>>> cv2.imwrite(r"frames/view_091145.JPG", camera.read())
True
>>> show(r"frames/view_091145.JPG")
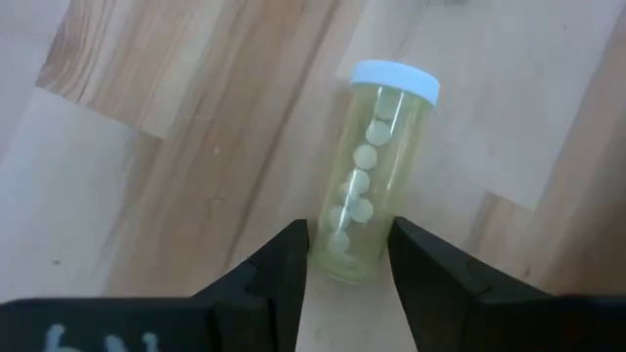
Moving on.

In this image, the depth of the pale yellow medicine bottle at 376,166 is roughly 97 mm.
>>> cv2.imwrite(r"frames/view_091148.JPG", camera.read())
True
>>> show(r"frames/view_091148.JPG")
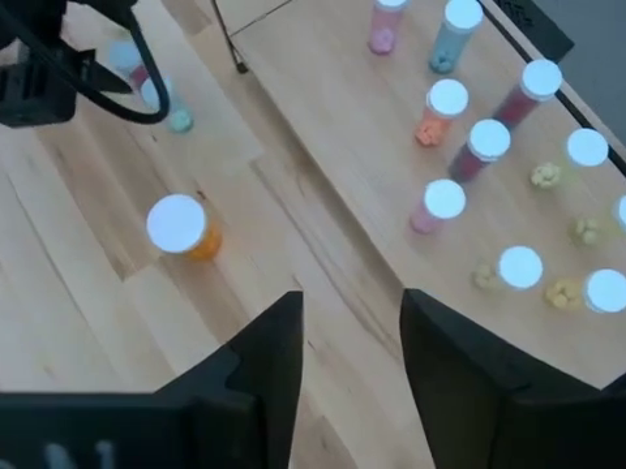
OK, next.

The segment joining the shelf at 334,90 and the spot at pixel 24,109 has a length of 225 mm.
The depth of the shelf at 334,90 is 359 mm.
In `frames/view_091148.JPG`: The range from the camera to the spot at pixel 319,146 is 351 mm.
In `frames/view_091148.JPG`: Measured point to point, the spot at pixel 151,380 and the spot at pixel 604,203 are 398 mm apart.
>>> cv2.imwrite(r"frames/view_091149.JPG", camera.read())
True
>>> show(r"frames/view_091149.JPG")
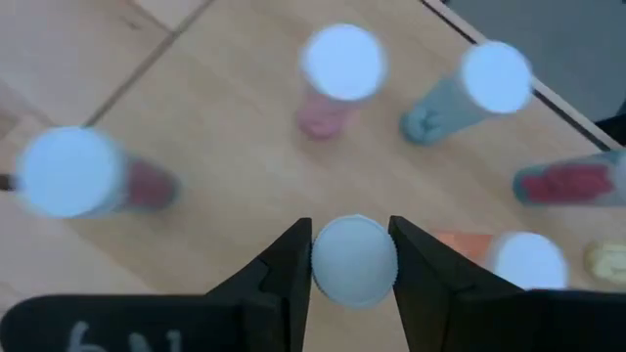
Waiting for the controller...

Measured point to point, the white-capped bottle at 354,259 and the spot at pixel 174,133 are 112 mm apart.
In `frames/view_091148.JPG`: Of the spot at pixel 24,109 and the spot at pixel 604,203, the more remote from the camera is the spot at pixel 604,203.
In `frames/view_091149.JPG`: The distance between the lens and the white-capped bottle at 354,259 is 92 mm.
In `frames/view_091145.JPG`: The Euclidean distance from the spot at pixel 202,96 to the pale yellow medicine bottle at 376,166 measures 58 mm.
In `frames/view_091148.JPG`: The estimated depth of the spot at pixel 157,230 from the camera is 320 mm.
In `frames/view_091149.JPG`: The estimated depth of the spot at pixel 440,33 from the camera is 178 mm.
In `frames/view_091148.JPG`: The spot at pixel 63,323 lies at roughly 374 mm from the camera.
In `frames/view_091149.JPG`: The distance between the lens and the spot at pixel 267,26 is 167 mm.
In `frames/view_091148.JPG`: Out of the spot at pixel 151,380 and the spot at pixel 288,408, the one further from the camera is the spot at pixel 151,380.
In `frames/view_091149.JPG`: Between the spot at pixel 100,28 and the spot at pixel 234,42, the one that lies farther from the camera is the spot at pixel 100,28.
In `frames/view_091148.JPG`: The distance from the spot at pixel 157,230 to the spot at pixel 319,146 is 145 mm.
